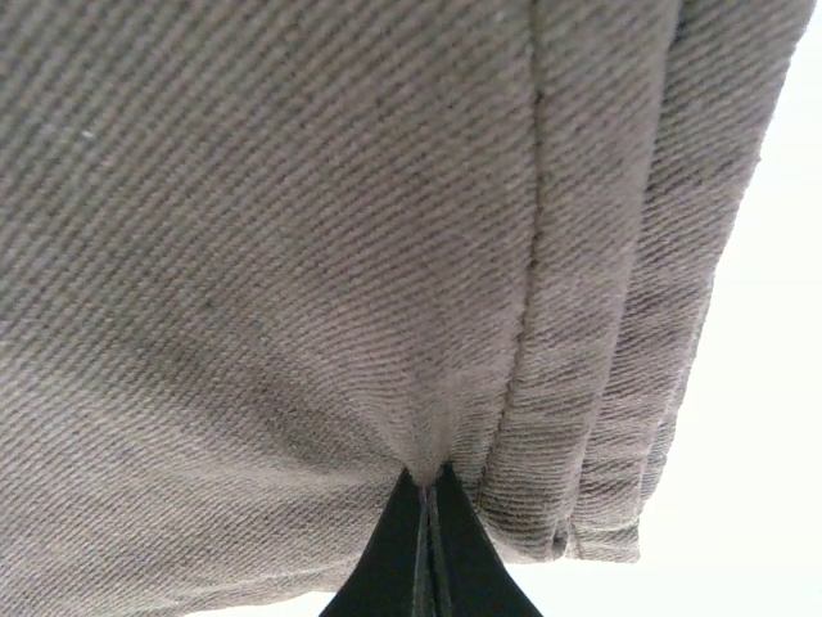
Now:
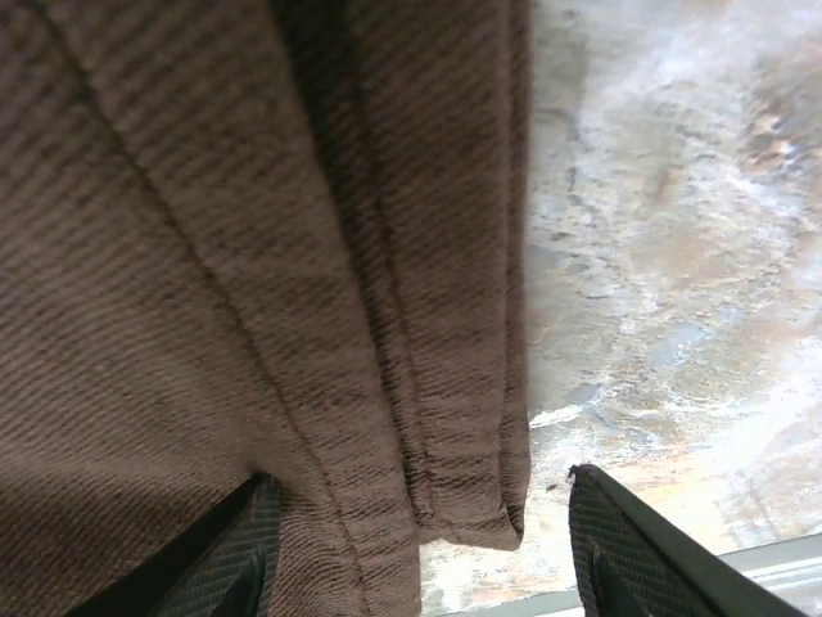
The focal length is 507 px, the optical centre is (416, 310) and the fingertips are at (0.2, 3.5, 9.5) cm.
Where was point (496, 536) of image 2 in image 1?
[623, 548]
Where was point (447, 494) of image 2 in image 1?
[594, 500]
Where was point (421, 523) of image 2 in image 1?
[555, 538]
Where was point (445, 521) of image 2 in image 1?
[575, 533]
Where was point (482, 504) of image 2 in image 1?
[625, 510]
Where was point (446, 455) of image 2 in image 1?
[600, 459]
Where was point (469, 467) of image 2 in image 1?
[619, 471]
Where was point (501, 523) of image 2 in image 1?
[631, 533]
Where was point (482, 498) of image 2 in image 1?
[627, 503]
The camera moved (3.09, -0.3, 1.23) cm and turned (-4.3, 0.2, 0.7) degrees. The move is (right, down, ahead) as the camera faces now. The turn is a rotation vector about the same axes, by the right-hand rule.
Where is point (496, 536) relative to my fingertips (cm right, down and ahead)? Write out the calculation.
In image 1: (623, 548)
Lens distortion: small
With the camera's turn undone = (623, 548) rotated by (4.3, -0.2, -0.7) degrees = (617, 500)
Disparity in x = 617 - 496 = 121 px
Pixels from centre = 617 - 416 = 201 px
Depth = (focal length * move right - pixels from centre * move ahead) / disparity = (507 * 3.09 - 201 * 1.23) / 121 = (1566.63 - 247.23) / 121 = 1319.4 / 121 = 10.9 cm
Right of the camera = (x - centre x) * depth / focal length = (496 - 416) * 10.9 / 507 = 1.7 cm
Down from the camera = (y - centre y) * depth / focal length = (536 - 310) * 10.9 / 507 = 4.9 cm
Offset = (right, down, depth) - fingertips = (1.7, 4.9, 10.9) - (0.2, 3.5, 9.5) = (1.5, 1.4, 1.4) cm
Would the fingertips close on that exact spot? no
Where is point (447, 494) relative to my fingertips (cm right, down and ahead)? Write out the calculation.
In image 1: (594, 500)
Lens distortion: small
With the camera's turn undone = (594, 500) rotated by (4.3, -0.2, -0.7) degrees = (590, 455)
Disparity in x = 590 - 447 = 143 px
Pixels from centre = 590 - 416 = 174 px
Depth = (focal length * move right - pixels from centre * move ahead) / disparity = (507 * 3.09 - 174 * 1.23) / 143 = (1566.63 - 214.02) / 143 = 1352.61 / 143 = 9.5 cm
Right of the camera = (x - centre x) * depth / focal length = (447 - 416) * 9.5 / 507 = 0.6 cm
Down from the camera = (y - centre y) * depth / focal length = (494 - 310) * 9.5 / 507 = 3.4 cm
Offset = (right, down, depth) - fingertips = (0.6, 3.4, 9.5) - (0.2, 3.5, 9.5) = (0.4, -0.1, 0.0) cm
Would the fingertips close on that exact spot? yes
